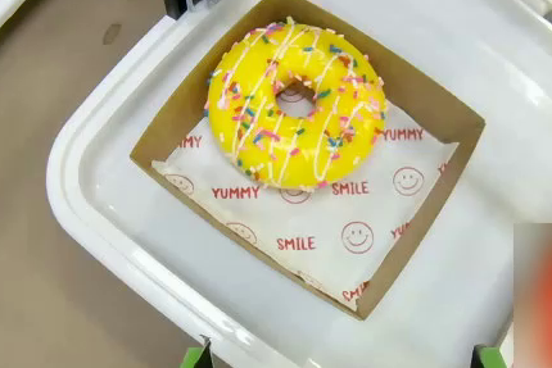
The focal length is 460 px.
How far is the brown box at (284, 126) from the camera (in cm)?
24.2
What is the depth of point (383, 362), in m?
0.243
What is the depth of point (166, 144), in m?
0.234
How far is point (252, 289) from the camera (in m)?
0.240
